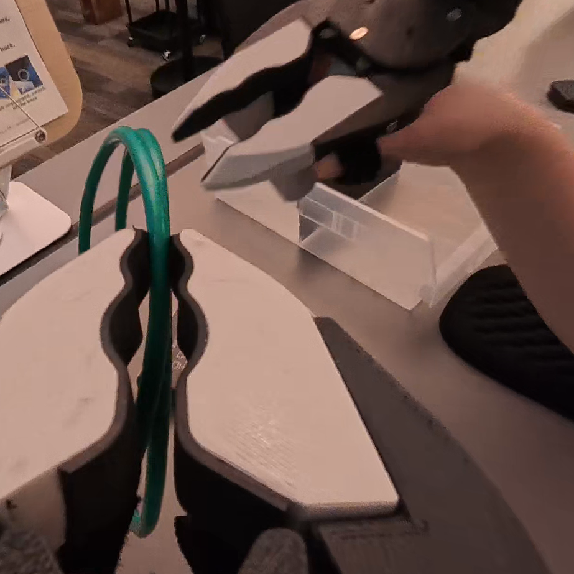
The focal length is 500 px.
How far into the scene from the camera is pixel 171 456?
1.263 feet

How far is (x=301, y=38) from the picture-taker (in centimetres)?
27.3

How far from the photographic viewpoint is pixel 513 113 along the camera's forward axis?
30.9 cm

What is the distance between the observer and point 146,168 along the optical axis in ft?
0.441

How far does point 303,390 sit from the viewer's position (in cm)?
8.4

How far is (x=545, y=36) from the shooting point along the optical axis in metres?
0.990

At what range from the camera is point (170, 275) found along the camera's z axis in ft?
0.404

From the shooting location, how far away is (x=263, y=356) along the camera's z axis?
8.9 cm
